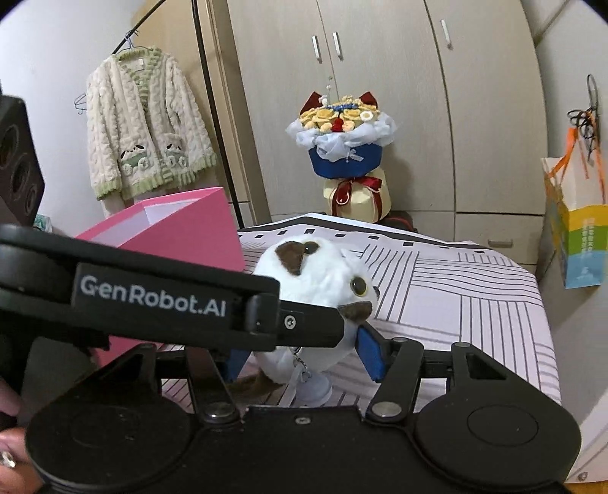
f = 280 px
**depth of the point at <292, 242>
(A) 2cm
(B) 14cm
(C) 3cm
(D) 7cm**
B

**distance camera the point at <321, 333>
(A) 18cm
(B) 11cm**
B

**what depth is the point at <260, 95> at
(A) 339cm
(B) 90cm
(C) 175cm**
B

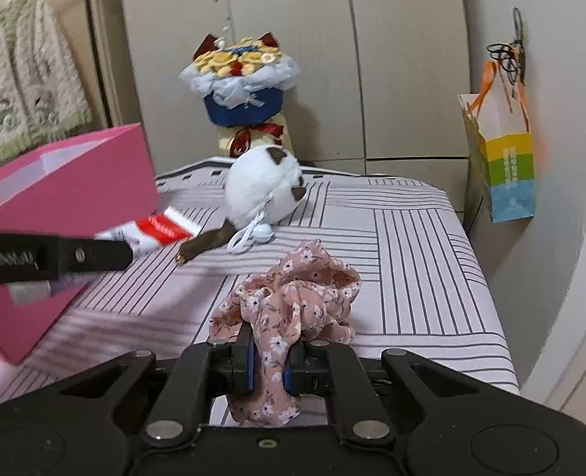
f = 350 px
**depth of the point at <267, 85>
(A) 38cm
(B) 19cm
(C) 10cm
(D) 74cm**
D

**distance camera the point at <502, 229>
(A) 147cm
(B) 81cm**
B

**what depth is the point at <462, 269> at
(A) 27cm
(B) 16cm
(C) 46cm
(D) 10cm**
A

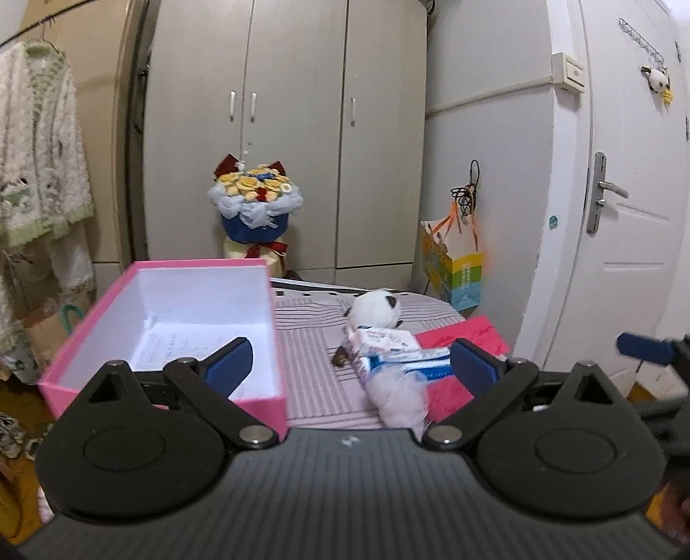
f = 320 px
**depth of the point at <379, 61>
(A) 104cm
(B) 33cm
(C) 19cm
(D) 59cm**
A

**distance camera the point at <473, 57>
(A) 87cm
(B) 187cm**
A

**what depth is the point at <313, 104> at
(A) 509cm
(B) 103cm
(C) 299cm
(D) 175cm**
B

